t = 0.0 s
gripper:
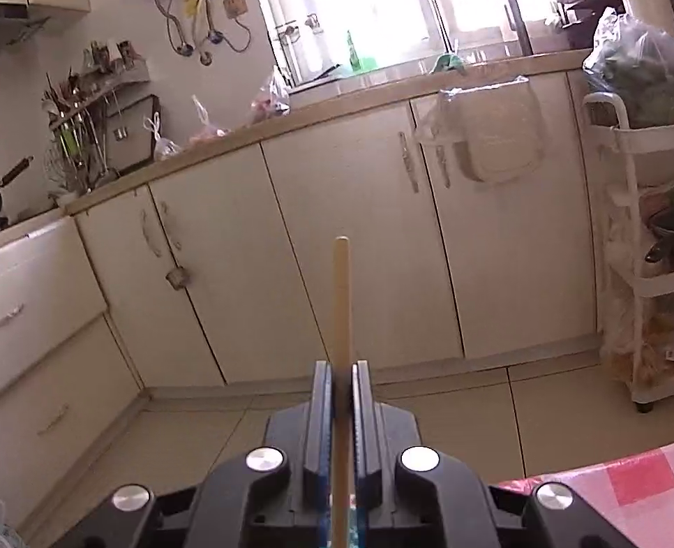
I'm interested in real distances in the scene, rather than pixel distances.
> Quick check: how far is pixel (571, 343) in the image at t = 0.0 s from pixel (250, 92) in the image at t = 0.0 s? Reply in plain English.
I'd say 53.9 inches.
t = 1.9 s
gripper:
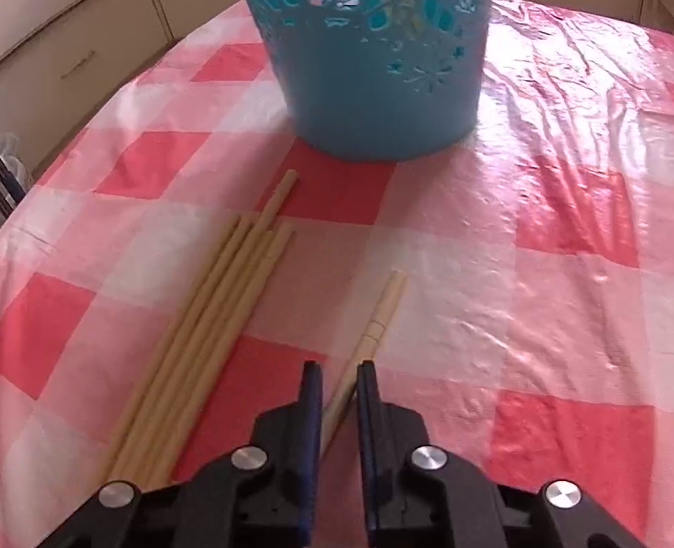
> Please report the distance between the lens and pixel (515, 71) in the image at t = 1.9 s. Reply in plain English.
I'd estimate 8.8 inches.
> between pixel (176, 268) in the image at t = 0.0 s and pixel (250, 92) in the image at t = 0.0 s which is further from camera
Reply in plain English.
Pixel (250, 92) in the image at t = 0.0 s is further away.
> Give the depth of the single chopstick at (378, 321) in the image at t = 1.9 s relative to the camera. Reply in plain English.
Somewhere near 5.7 inches.
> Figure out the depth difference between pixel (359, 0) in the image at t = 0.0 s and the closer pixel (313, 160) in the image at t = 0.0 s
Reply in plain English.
Pixel (359, 0) in the image at t = 0.0 s is 13.5 inches farther back.
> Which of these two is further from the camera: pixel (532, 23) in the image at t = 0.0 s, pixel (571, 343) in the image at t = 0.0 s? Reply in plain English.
It's pixel (532, 23) in the image at t = 0.0 s.
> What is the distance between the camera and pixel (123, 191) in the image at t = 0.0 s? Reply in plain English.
Maybe 44.9 inches.
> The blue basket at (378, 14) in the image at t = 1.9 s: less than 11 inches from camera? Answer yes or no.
yes
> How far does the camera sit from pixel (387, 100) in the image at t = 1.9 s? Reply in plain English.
About 6.4 inches from the camera.
